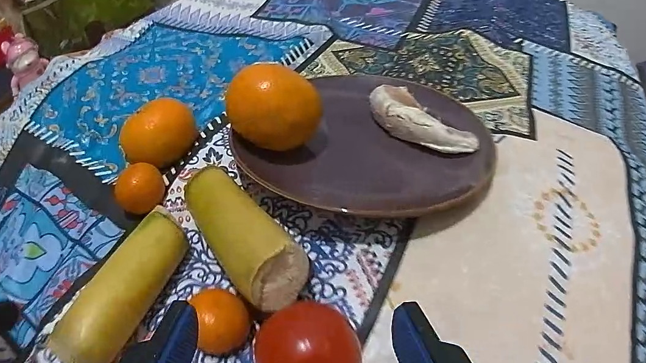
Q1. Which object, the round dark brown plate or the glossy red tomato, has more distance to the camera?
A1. the round dark brown plate

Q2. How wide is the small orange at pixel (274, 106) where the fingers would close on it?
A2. about 0.065 m

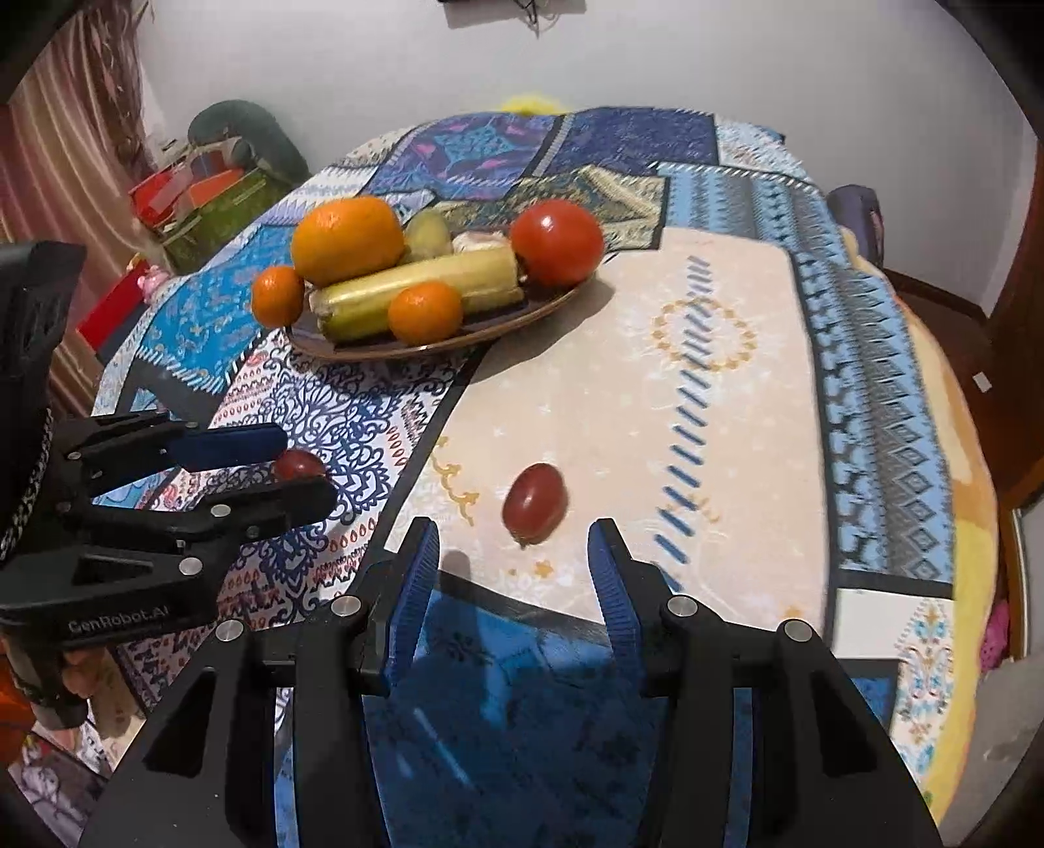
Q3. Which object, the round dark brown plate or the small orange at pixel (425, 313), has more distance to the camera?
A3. the round dark brown plate

